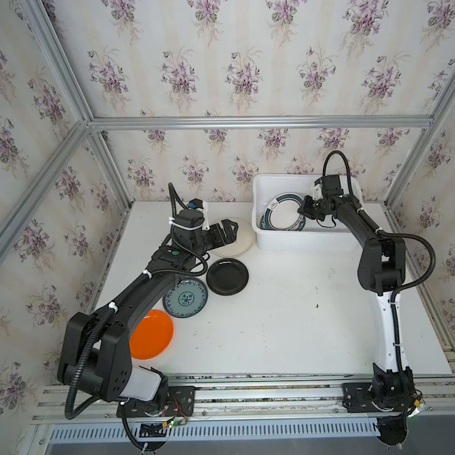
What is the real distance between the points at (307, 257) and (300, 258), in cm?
3.1
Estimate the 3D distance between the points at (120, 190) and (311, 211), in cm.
79.9
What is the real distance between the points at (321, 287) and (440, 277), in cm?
42.9
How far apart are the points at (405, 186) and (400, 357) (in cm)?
79.1
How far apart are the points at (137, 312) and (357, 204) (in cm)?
63.3
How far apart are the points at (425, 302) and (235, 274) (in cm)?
66.5
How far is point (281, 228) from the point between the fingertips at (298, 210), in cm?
9.8
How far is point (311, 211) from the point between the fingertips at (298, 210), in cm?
10.6
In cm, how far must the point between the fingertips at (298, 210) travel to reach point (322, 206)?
16.9
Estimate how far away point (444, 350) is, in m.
0.857
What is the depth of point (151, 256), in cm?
59.7
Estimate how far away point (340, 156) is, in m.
0.863
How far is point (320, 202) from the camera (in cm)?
94.9
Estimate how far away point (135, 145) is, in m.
1.109
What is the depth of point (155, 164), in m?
1.155
